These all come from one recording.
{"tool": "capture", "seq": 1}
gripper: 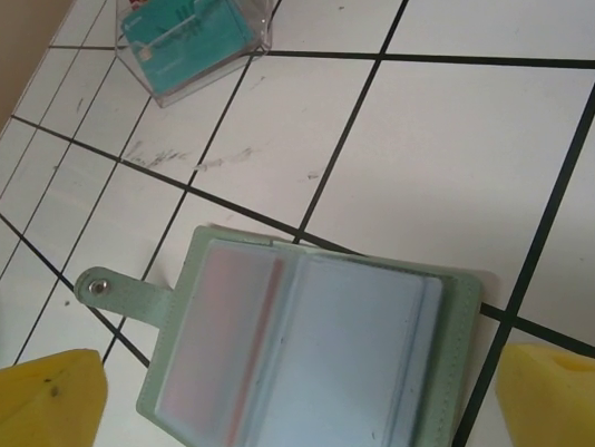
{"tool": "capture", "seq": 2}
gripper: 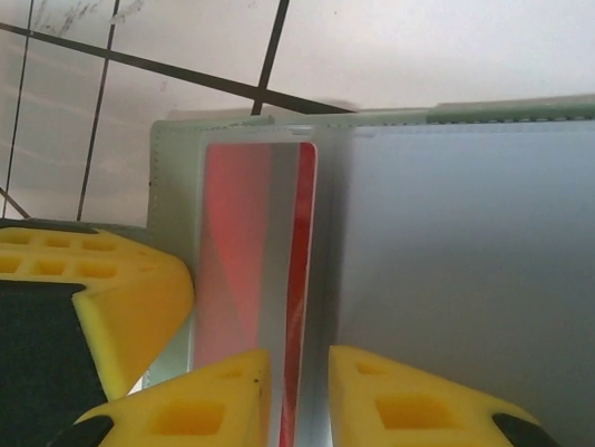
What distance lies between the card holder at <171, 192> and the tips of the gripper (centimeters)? 8.4 centimeters.
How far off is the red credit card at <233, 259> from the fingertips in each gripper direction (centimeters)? Left: 1.8 centimeters, up: 0.5 centimeters, forward: 3.6 centimeters.
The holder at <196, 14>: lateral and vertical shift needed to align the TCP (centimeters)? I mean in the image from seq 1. Left: 6.2 centimeters, up: 5.8 centimeters.
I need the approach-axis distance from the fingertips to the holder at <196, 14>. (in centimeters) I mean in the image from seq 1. 23.5 centimeters.
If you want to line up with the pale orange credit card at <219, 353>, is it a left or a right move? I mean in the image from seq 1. Left.
